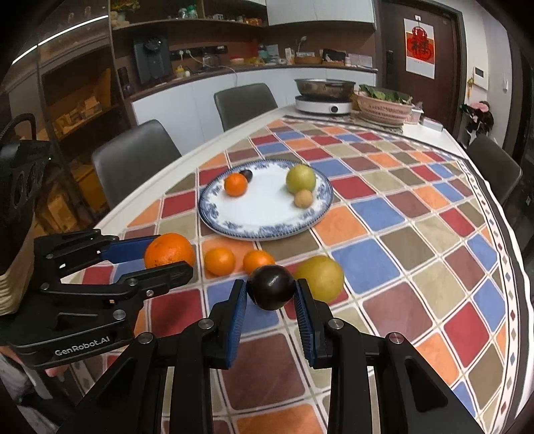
Please state which is smaller in reality, the small dark round fruit @ x=269, y=285 or the green fruit @ x=299, y=178.
Answer:
small dark round fruit
For the green fruit @ x=299, y=178 to reach the small dark round fruit @ x=269, y=285, which depth direction relative to the camera is needed: farther or closer?
Answer:
closer
To place the small dark round fruit @ x=269, y=285 at the green fruit @ x=299, y=178, would a person move it down or up in the picture?
Answer:
up
